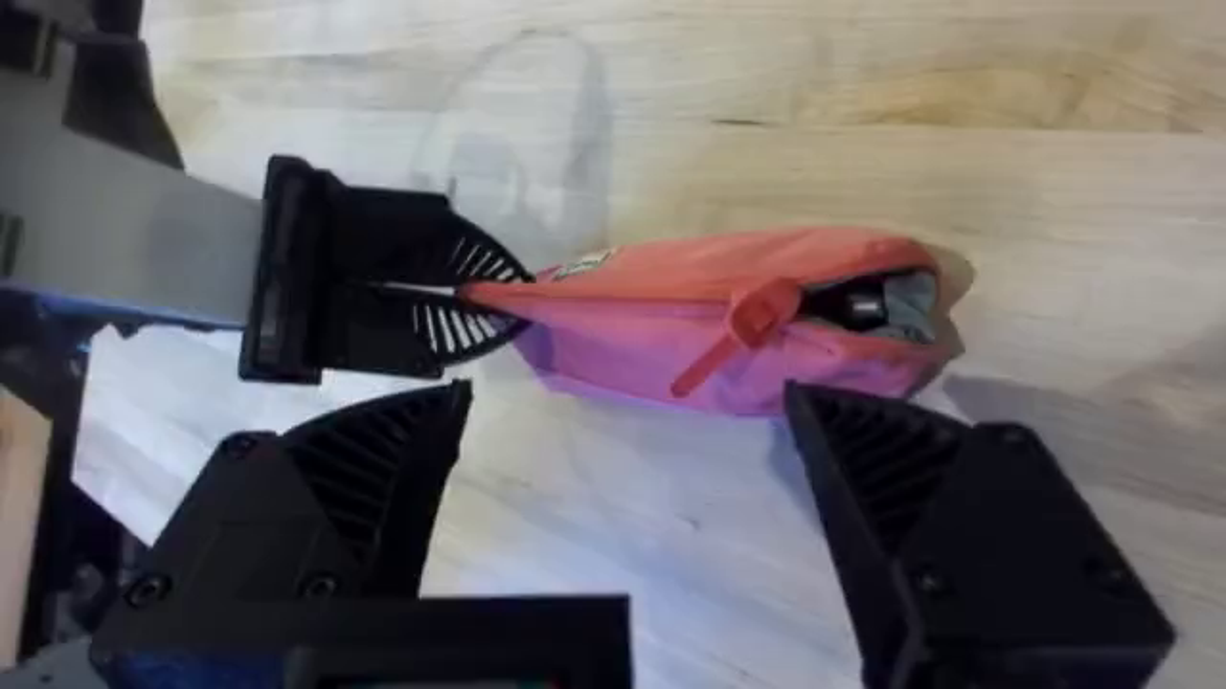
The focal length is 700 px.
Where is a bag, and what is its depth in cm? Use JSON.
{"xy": [682, 322], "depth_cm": 28.6}
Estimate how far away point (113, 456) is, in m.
0.79
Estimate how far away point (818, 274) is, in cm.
25.4
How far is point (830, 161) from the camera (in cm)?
34.1
